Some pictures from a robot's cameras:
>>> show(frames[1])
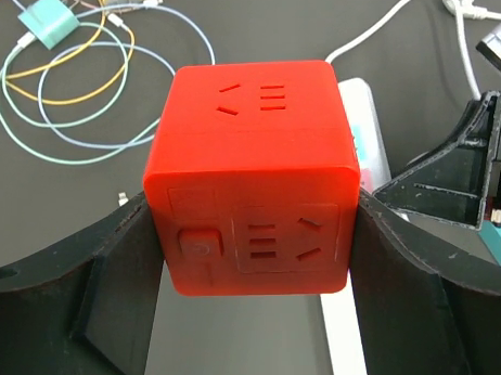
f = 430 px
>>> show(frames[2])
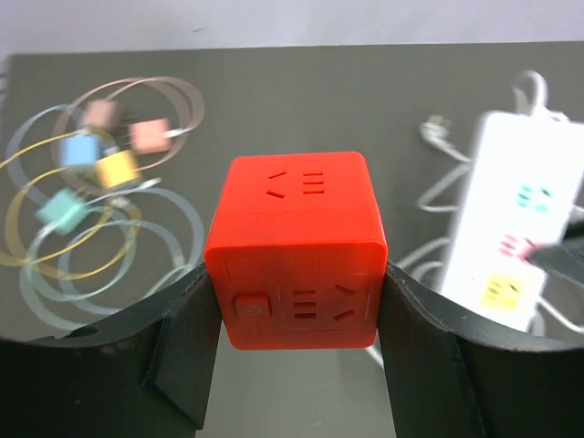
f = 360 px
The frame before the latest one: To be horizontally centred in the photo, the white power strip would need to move left.
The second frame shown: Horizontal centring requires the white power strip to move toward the left.
